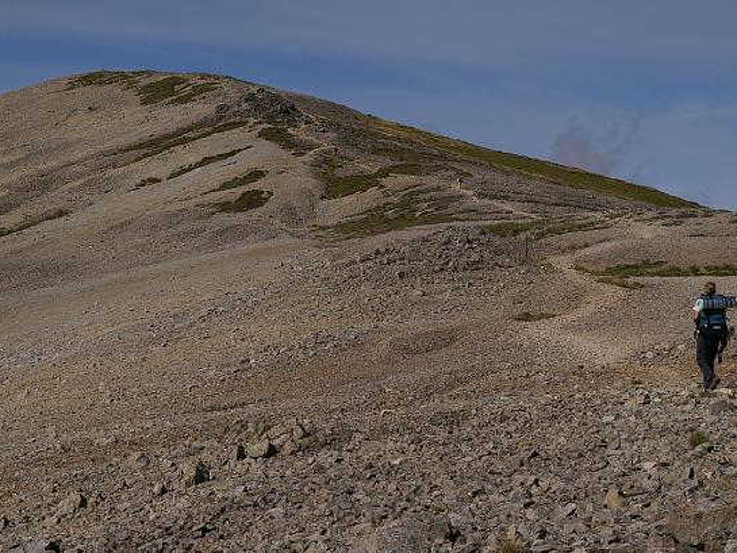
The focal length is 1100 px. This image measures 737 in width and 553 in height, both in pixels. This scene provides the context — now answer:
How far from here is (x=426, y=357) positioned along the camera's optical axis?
3415 cm

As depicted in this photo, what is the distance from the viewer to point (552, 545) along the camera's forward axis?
16.8 m

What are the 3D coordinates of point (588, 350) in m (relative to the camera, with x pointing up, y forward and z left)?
(-2.18, 32.20, -6.45)

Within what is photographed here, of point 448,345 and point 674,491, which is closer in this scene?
point 674,491

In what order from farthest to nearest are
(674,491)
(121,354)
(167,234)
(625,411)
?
(167,234), (121,354), (625,411), (674,491)

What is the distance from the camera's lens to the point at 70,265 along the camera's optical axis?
64.2 metres

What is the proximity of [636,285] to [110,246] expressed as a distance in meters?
34.8

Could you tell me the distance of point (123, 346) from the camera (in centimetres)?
4056

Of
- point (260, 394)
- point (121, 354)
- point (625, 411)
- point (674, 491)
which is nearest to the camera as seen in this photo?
point (674, 491)

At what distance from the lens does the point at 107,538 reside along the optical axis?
21.7 m

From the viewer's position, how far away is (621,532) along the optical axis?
16.7m

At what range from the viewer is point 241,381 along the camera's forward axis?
3408cm

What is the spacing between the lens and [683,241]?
171 ft

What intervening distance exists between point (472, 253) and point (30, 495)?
23.8m

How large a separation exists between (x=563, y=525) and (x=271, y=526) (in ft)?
18.7

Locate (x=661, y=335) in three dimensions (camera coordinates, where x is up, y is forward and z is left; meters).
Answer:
(-1.76, 32.45, -8.68)

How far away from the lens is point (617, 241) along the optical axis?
5259 cm

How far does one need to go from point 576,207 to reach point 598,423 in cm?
5516

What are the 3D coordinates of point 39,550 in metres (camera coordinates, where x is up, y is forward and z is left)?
(-5.28, 21.64, 6.32)

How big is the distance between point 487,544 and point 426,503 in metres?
2.35

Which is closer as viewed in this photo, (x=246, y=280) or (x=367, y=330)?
(x=367, y=330)

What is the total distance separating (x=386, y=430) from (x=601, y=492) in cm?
787

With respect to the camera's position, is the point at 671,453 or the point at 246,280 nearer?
the point at 671,453
